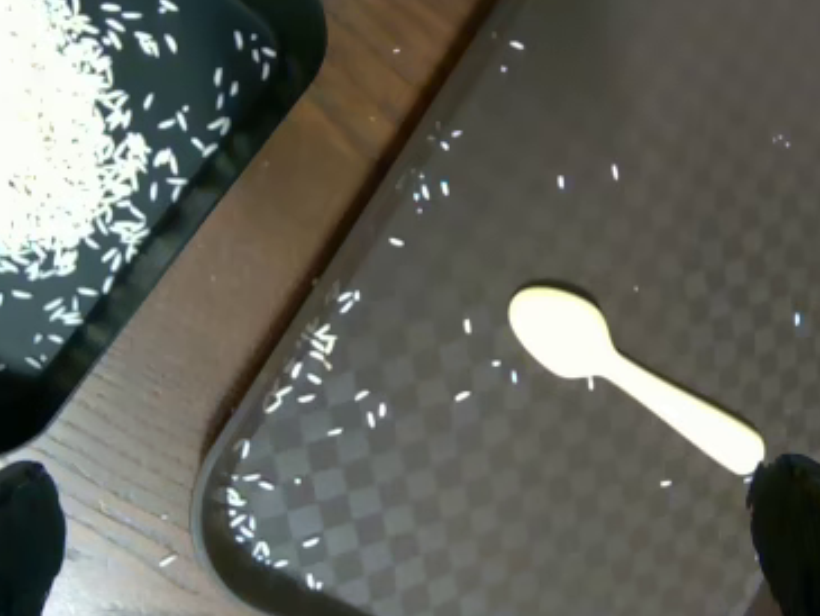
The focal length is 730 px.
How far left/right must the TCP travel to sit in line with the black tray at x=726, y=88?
15.5 cm to the right
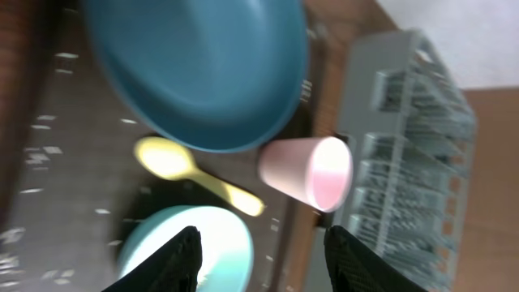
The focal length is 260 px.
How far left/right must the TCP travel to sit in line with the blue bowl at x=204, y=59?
5.5 cm to the left
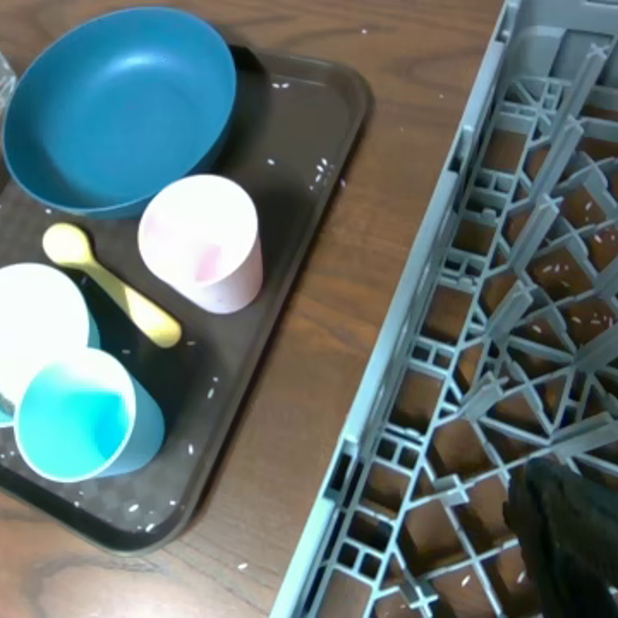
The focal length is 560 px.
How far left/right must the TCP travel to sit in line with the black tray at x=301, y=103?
5.7 cm to the right
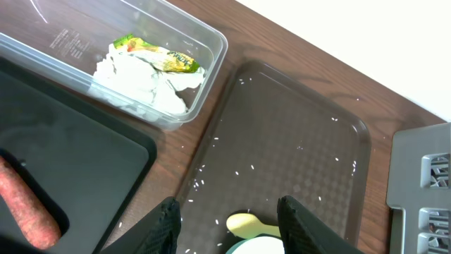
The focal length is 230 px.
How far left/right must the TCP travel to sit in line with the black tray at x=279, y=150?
8.7 cm to the right
